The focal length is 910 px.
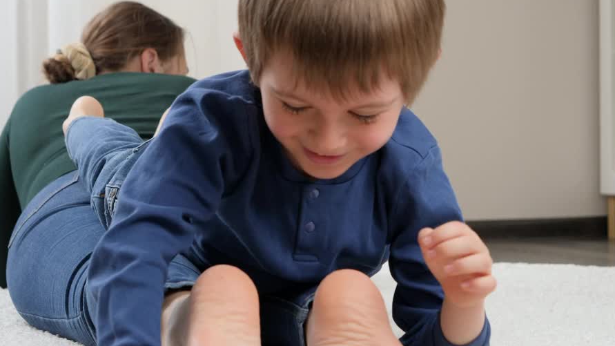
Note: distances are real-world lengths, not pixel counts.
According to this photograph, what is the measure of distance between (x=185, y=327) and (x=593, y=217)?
6.65 ft

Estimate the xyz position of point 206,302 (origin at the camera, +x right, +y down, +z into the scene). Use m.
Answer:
(-0.08, 0.10, 0.68)

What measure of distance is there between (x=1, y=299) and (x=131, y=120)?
0.35 m

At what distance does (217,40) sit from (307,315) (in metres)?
1.76

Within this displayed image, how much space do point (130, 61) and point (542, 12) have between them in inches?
49.6

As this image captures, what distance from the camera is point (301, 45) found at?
66 cm

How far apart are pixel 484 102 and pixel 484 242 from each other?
0.38 metres

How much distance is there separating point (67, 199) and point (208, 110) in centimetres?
50

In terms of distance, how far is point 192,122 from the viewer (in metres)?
0.75

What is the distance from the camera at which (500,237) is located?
2411 millimetres

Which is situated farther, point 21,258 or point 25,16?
point 25,16

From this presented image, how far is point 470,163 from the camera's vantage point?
241 cm

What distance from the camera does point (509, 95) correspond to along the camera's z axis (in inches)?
96.5

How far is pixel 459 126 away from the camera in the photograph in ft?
7.90

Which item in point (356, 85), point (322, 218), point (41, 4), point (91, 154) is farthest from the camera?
point (41, 4)

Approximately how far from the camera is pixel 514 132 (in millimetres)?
2461

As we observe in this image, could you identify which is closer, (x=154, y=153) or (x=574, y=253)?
(x=154, y=153)

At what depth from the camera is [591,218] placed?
8.26 feet

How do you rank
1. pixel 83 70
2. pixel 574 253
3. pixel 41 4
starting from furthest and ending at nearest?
pixel 41 4, pixel 574 253, pixel 83 70

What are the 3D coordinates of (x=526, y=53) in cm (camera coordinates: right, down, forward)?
(59, -32, 246)

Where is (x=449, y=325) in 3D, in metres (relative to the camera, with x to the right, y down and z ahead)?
(0.12, 0.13, 0.75)

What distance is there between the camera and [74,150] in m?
1.19
